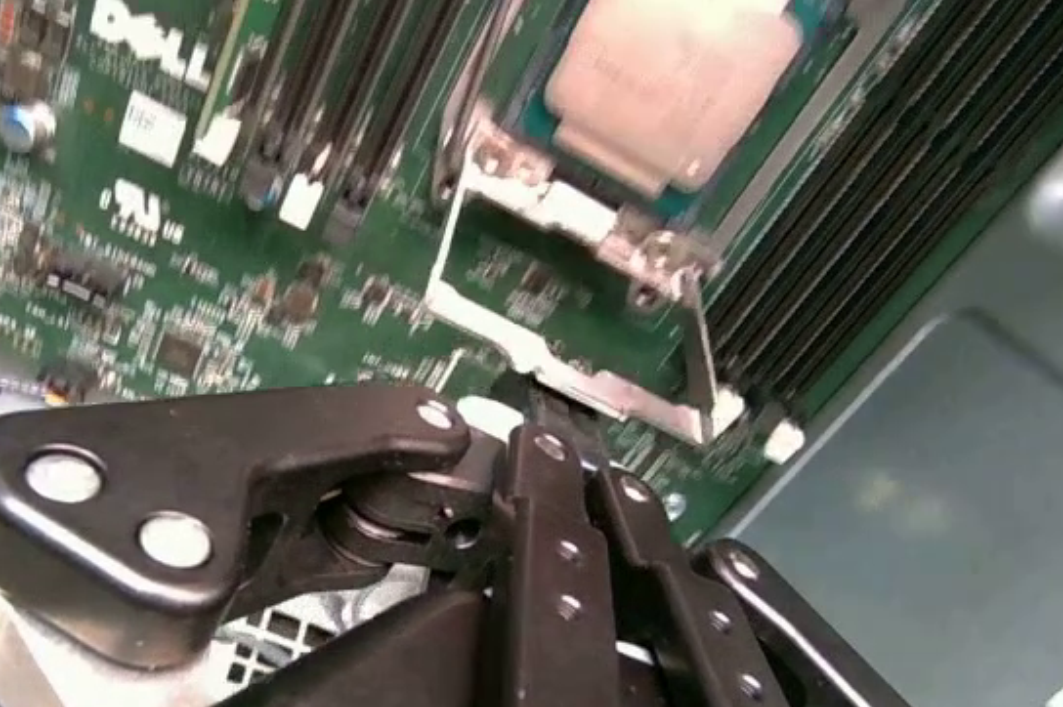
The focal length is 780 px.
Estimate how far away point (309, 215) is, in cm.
16.8
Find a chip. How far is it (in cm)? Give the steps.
Position in the image: (679, 69)
Edges: (584, 12), (757, 113)
Size in pixels = √((757 − 584)² + (113 − 12)²) = 200 px
True size ≈ 4.3 cm
Distance = focal length × true size / size in pixels = 780 × 4.3 / 200 = 16.8 cm
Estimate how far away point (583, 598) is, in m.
0.087
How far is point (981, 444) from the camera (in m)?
0.166
